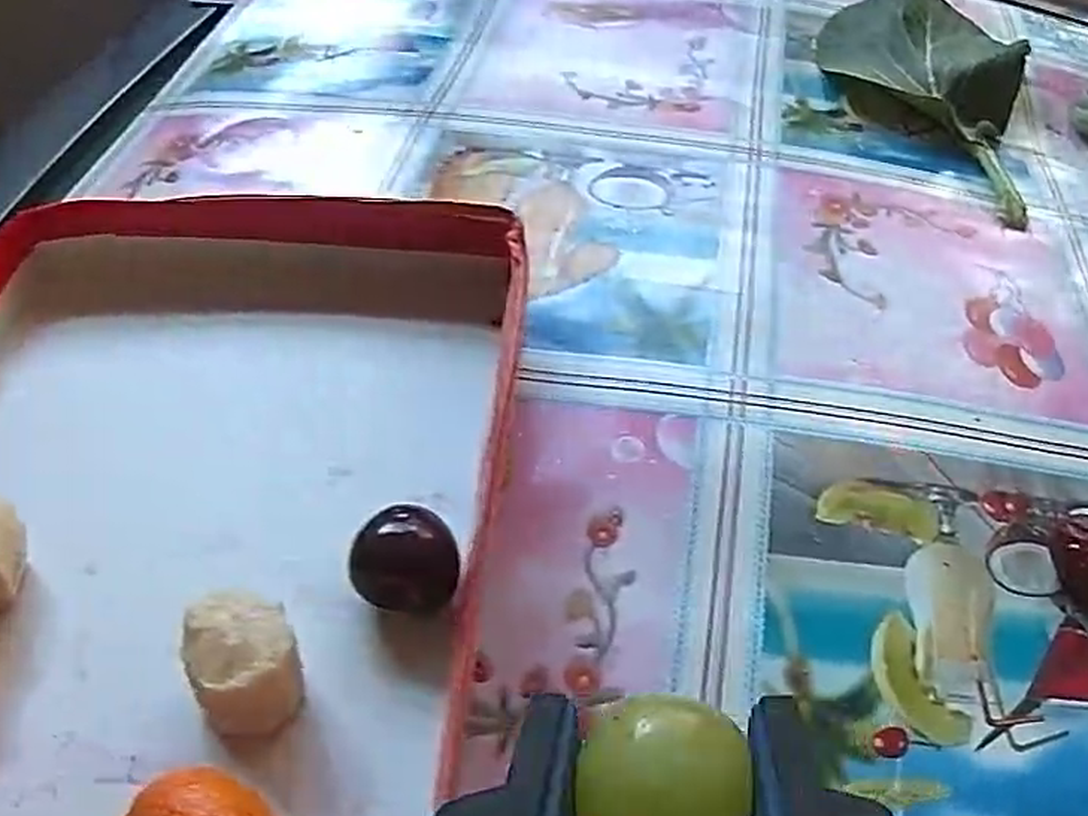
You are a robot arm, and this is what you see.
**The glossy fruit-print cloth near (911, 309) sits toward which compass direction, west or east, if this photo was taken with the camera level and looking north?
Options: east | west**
east

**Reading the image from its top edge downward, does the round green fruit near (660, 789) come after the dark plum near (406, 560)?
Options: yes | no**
yes

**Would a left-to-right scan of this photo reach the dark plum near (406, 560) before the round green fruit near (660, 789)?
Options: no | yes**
yes

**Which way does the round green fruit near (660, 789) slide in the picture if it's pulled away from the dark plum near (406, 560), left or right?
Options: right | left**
right

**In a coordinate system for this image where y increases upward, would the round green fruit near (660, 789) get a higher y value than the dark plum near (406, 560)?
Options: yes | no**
no

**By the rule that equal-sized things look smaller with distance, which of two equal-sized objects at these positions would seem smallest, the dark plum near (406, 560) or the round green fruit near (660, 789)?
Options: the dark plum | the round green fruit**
the dark plum

